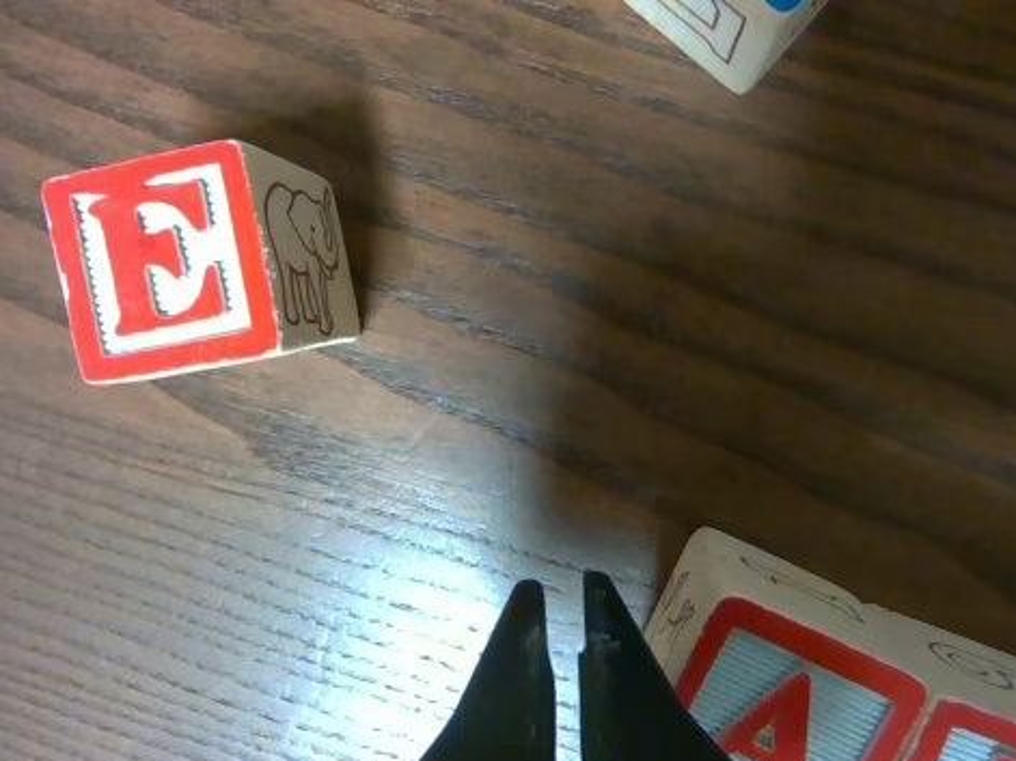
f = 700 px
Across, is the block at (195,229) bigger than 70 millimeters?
nope

